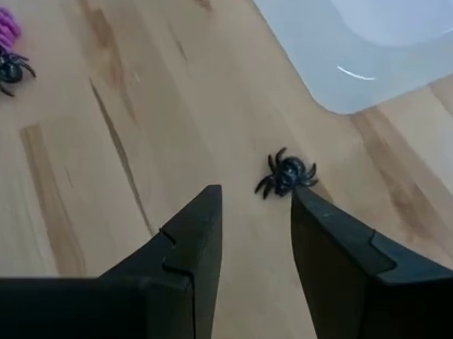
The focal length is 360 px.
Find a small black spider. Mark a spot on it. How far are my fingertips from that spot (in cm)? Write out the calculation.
Where the fingertips would meet: pixel (262, 208), depth ≈ 10.9 cm
Small black spider: pixel (291, 175), depth ≈ 17.7 cm
Forward = object depth − fingertip depth = 17.7 − 10.9 = 6.8 cm
Right of the fingertips ≈ 2.1 cm
Down from the fingertips ≈ -0.5 cm
Total distance = √(forward² + right² + down²) = √(6.8² + 2.1² + (-0.5)²) = 7.1 cm
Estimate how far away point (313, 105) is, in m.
0.20
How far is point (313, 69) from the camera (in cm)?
20.8
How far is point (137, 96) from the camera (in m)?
0.20
